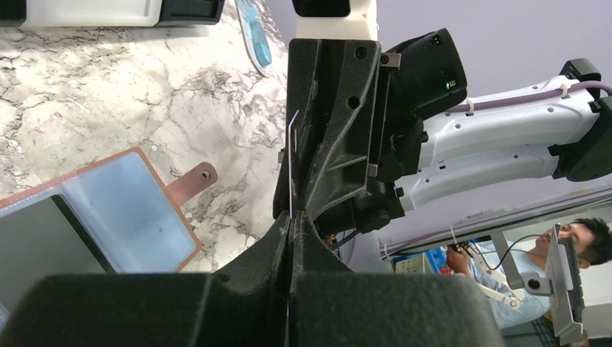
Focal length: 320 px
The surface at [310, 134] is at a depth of 20 centimetres.
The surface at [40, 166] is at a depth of 20 centimetres.
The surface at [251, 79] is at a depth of 50 centimetres.
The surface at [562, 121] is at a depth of 32 centimetres.
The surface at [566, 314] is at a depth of 65 centimetres.
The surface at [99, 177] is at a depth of 22 centimetres.
